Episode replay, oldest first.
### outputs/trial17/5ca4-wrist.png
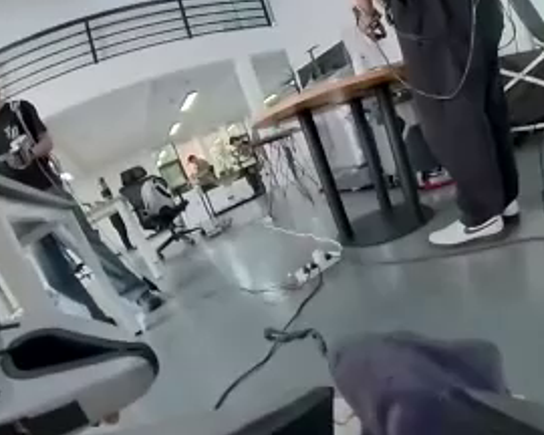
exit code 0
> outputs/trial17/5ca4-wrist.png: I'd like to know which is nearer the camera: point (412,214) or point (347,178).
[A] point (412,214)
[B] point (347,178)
[A] point (412,214)
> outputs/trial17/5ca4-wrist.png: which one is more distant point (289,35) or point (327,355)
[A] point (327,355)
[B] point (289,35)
[B] point (289,35)
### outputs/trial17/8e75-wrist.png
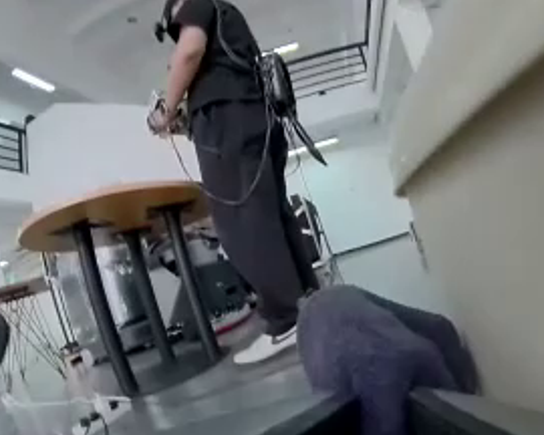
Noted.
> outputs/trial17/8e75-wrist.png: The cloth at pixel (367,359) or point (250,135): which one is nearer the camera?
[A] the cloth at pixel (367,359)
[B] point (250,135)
[A] the cloth at pixel (367,359)
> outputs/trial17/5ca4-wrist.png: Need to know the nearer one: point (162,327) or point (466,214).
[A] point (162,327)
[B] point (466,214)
[B] point (466,214)
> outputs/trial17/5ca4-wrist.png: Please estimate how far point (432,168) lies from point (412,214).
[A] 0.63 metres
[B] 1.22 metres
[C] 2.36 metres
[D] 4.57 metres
[A] 0.63 metres
